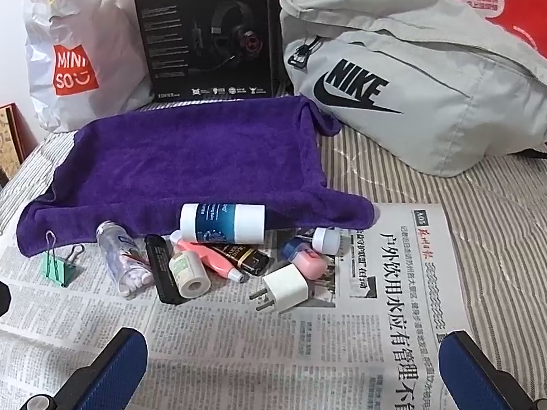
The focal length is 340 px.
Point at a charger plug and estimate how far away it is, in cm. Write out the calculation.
Position in the image: (284, 290)
Endpoints: (270, 274), (288, 308)
Size in pixels = √((288 − 270)² + (308 − 274)²) = 38 px
Real size ≈ 3.1 cm
Distance from the camera = focal length × real size / size in pixels = 340 × 3.1 / 38 = 27.7 cm
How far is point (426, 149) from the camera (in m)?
0.37
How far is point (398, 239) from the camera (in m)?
0.32
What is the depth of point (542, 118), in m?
0.30
